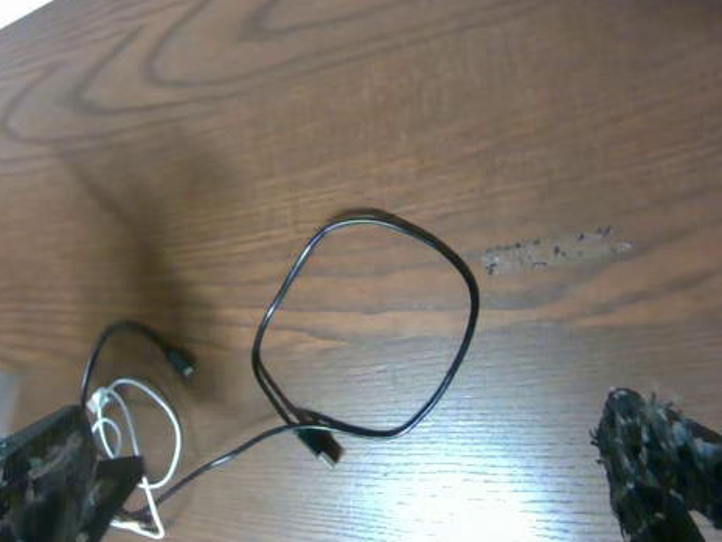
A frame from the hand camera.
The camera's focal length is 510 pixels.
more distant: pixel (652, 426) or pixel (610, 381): pixel (610, 381)
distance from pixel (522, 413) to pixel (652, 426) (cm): 24.1
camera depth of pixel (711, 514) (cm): 7.0
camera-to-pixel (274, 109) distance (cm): 37.3
